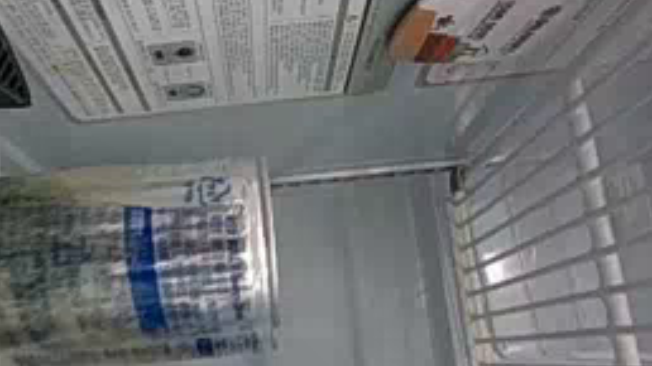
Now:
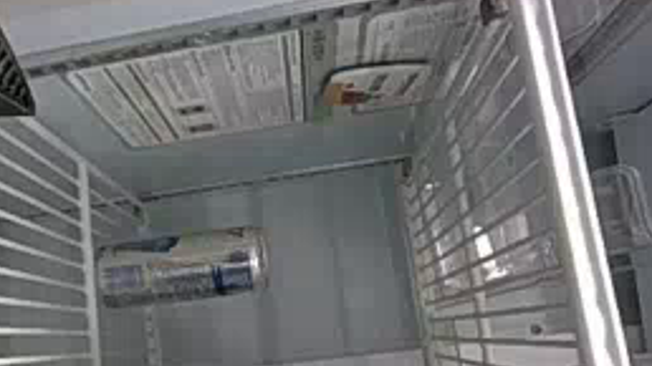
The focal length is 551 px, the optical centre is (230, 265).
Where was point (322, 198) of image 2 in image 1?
[338, 214]
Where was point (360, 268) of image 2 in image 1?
[386, 311]
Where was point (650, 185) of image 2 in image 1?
out of view
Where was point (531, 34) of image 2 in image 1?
out of view
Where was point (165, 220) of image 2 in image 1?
hidden
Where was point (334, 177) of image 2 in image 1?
[356, 187]
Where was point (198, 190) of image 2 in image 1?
hidden
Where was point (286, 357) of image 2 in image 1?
out of view
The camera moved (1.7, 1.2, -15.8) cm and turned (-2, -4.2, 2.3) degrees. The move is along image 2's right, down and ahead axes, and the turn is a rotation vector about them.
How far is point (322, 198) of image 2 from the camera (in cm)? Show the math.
Match in image 1: (338, 214)
Lens distortion: small
With the camera's turn undone = (338, 214) rotated by (2, 4.2, -2.3) degrees = (379, 188)
Parallax in x = 379 − 322 = 57 px
Pixels from centre = 379 − 230 = 149 px
Depth = (focal length × move right − pixels from centre × move ahead) ÷ parallax = (551 × 1.7 − 149 × (-15.8)) ÷ 57 = (936.7 − (-2354.2)) ÷ 57 = 3290.9 ÷ 57 = 57.7 cm
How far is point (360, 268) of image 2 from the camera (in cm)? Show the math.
Match in image 1: (386, 311)
Lens distortion: small
With the camera's turn undone = (386, 311) rotated by (2, 4.2, -2.3) degrees = (432, 285)
Parallax in x = 432 − 360 = 72 px
Pixels from centre = 432 − 230 = 202 px
Depth = (focal length × move right − pixels from centre × move ahead) ÷ parallax = (551 × 1.7 − 202 × (-15.8)) ÷ 72 = (936.7 − (-3191.6)) ÷ 72 = 4128.3 ÷ 72 = 57.3 cm
